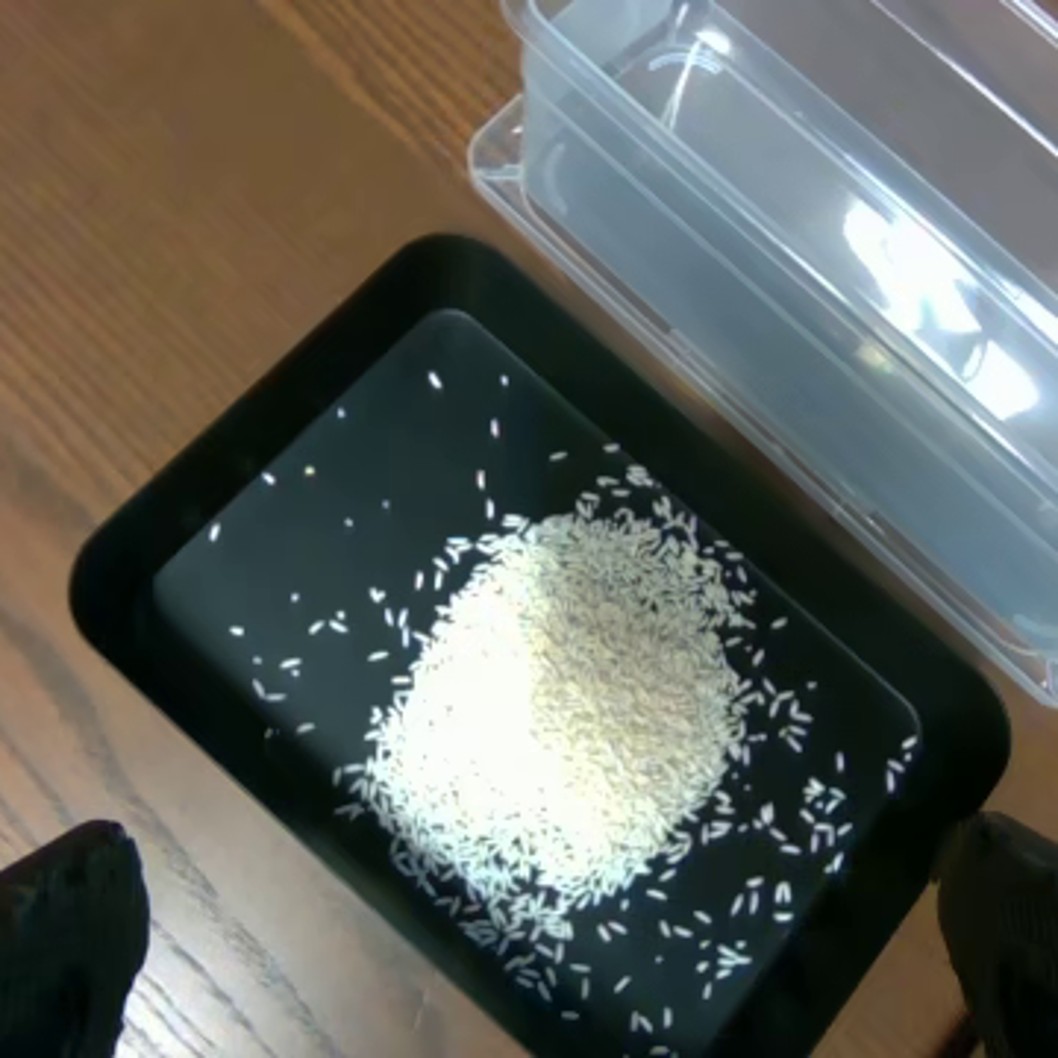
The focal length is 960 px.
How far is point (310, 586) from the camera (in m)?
0.337
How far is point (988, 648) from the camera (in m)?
0.362
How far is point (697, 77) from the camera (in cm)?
40.7
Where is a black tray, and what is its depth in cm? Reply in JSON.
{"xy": [454, 318], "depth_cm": 36.7}
